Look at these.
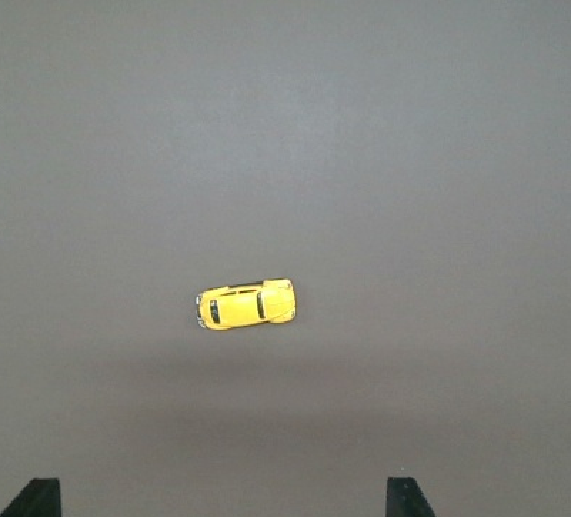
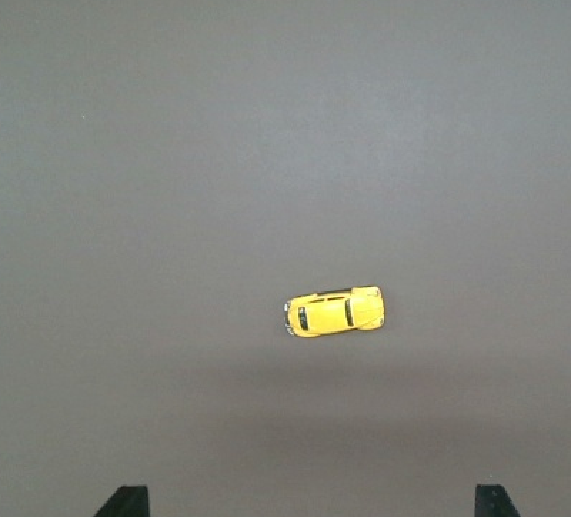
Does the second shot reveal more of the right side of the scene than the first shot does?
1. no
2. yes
1. no
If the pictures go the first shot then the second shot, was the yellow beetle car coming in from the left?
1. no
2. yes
2. yes
